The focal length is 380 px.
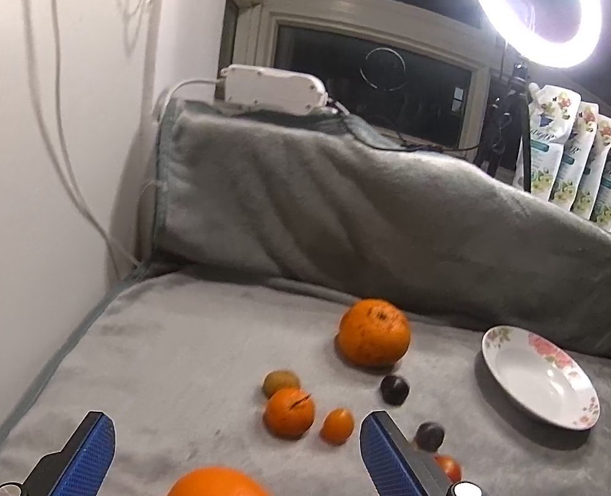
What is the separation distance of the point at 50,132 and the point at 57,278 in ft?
0.425

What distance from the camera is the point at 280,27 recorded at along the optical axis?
1053 mm

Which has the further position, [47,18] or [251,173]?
[251,173]

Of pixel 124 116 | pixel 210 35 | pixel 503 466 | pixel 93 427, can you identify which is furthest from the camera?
pixel 210 35

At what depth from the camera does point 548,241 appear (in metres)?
0.428

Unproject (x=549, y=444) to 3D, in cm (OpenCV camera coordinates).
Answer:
(26.3, 17.9, 28.8)

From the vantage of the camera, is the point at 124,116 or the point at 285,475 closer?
the point at 285,475

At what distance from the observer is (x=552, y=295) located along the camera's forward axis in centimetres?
45.3

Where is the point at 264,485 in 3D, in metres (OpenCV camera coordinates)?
(-0.022, 0.152, 0.207)

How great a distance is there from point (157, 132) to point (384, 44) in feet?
3.070

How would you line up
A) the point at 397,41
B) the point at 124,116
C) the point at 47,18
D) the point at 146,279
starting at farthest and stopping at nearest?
1. the point at 397,41
2. the point at 146,279
3. the point at 124,116
4. the point at 47,18

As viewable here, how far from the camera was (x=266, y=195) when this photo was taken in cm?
43.3

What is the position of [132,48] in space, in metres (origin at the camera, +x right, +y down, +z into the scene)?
(-0.173, -0.229, 0.341)

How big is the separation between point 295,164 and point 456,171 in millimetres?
192

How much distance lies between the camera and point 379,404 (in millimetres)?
308

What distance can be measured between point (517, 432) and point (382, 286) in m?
0.238

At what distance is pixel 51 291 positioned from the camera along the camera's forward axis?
27.0 centimetres

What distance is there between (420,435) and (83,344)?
309 mm

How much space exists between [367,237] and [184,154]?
23.1 centimetres

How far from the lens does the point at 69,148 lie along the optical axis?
0.891ft

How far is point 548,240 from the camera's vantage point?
0.428m

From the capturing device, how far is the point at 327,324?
1.347 feet

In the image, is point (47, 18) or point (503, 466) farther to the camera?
point (503, 466)
